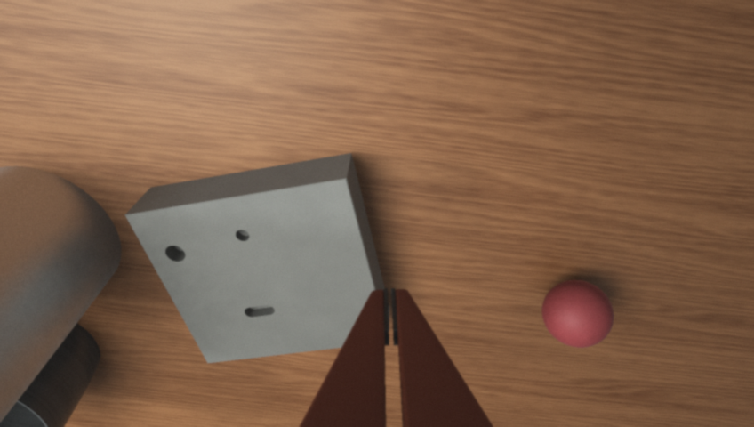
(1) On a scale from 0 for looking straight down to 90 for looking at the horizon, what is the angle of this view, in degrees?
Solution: 32 deg
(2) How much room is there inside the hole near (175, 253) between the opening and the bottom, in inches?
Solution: 0.4 in
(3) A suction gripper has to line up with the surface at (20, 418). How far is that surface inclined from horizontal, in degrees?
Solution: 87 deg
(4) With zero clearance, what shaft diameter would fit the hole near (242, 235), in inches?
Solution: 0.3 in
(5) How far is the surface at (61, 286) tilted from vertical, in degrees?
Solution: 1 deg
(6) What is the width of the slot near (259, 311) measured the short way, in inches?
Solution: 0.3 in
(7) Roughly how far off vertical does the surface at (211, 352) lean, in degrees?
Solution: 90 deg
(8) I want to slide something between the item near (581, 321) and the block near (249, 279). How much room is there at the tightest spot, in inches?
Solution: 3.7 in
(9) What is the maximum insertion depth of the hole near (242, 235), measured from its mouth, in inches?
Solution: 0.2 in
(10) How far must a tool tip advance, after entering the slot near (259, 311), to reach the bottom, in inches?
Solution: 0.3 in
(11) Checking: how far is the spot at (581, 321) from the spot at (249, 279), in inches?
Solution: 7.4 in
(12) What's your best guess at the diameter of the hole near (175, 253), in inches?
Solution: 0.4 in
